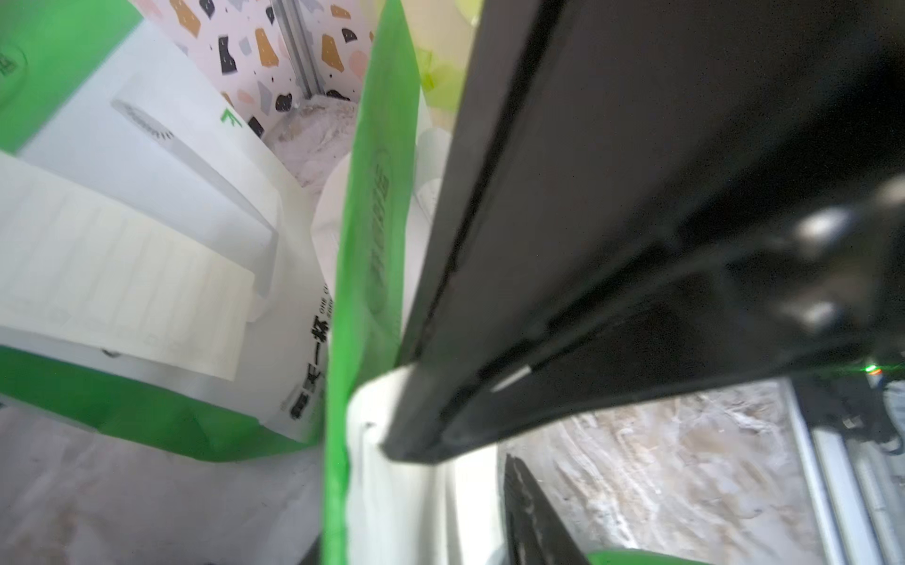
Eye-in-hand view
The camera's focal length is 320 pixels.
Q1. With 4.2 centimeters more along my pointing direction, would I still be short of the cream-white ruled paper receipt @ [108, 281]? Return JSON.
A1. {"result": true}

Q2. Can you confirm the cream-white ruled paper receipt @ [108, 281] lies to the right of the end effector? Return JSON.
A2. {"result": false}

